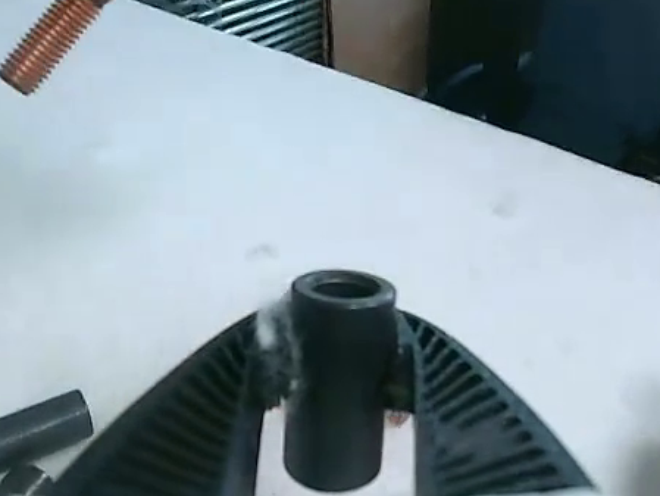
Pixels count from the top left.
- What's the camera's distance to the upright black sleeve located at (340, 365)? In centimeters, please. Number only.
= 12.3
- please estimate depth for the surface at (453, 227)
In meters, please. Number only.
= 0.371
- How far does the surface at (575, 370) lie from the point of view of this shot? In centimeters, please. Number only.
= 29.3
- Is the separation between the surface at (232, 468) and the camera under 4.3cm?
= Nope.
